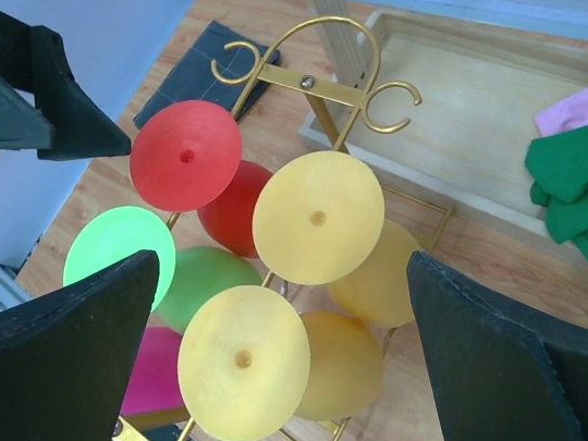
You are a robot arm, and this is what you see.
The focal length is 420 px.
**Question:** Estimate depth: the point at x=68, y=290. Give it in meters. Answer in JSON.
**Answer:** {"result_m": 0.106}

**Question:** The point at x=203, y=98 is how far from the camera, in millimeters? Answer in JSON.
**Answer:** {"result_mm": 716}

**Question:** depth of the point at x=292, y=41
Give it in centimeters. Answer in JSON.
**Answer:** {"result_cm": 72.2}

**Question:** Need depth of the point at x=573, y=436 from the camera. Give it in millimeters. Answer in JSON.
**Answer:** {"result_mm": 64}

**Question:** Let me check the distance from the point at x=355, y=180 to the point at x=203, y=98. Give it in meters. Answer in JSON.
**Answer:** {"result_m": 0.559}

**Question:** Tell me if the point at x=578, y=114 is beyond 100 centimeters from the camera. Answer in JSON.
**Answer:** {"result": false}

